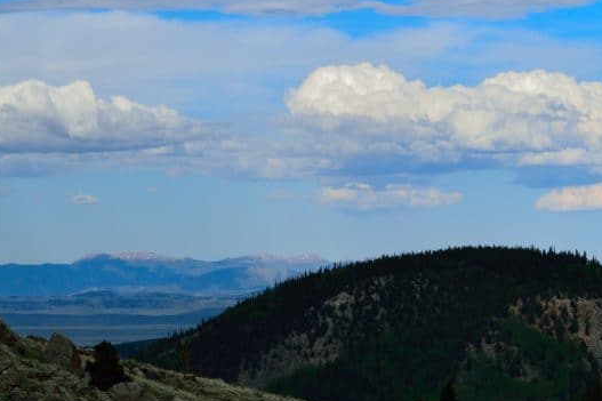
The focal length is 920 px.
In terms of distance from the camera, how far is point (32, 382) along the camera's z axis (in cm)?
5301

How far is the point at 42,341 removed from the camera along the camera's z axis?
76.7 metres

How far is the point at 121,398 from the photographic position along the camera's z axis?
4855 centimetres

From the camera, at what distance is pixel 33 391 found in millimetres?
50652

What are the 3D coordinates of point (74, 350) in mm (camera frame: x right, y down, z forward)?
(-18122, 11995, 71894)

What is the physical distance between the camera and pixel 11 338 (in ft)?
217

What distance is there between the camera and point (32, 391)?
166ft

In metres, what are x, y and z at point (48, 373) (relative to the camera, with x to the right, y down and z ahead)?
(-16.32, 11.15, 57.80)

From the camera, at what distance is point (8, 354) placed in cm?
5885

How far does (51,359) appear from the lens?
6641 centimetres

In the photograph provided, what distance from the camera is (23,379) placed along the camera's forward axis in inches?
2082
